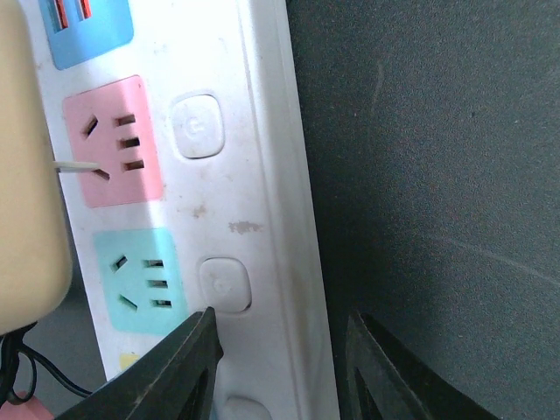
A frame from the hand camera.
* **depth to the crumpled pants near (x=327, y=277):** No crumpled pants visible
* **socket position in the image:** (x=262, y=192)
